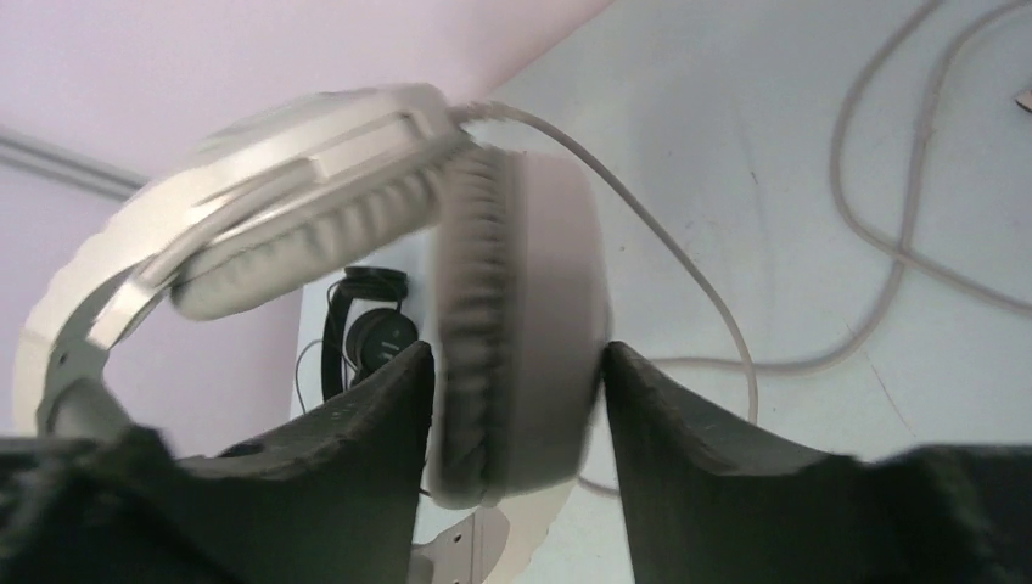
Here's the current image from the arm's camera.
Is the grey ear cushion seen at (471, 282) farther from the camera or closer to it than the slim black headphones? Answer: closer
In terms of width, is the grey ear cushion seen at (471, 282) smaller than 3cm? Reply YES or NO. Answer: YES
